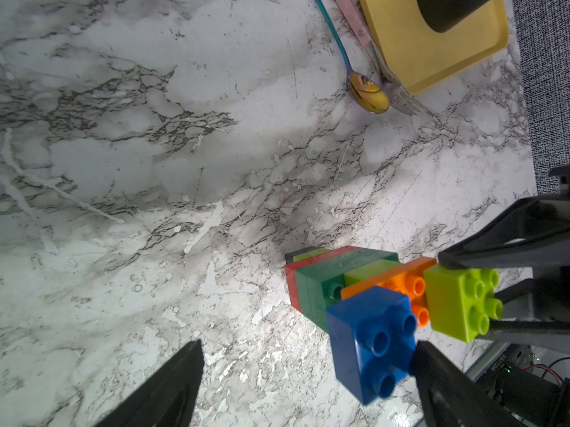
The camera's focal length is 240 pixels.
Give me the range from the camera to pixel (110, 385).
17.3 centimeters

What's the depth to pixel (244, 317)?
20.8 centimeters

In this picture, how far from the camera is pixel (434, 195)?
30.7 centimeters

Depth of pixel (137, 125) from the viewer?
18.1 centimeters

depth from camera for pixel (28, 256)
15.8 centimeters

